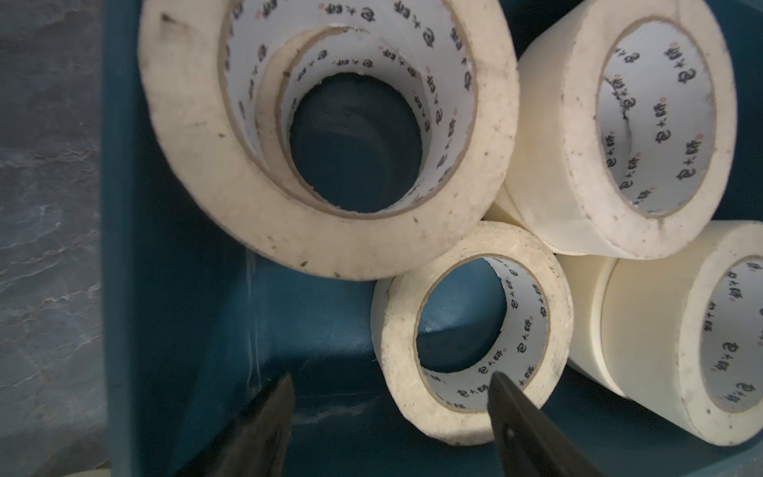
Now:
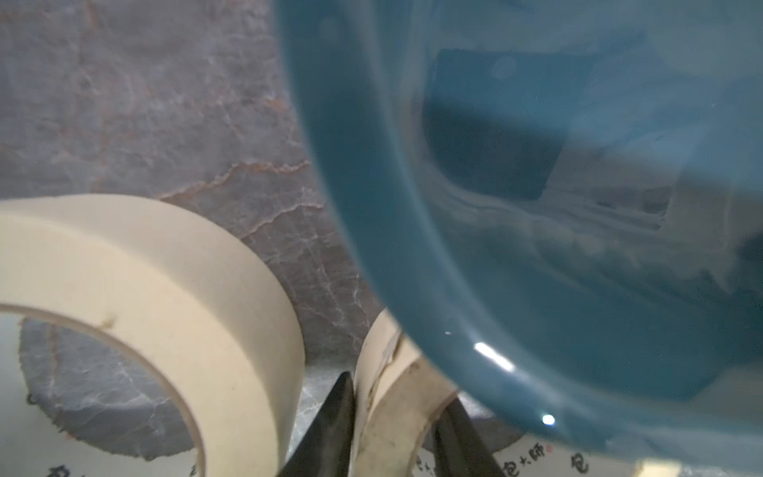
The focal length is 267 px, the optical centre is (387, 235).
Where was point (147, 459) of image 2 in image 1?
out of view
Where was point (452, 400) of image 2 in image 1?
on the gripper
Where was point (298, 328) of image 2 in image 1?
out of view
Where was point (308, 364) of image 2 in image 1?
out of view
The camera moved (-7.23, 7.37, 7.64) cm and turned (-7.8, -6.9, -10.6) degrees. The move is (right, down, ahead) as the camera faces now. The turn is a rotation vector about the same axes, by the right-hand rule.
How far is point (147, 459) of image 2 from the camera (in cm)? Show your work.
Same point in image 1: out of view, so can't triangulate
Depth ≈ 10.4 cm
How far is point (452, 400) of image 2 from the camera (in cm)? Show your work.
Same point in image 1: it moves with the camera, so can't triangulate
Depth ≈ 7.4 cm
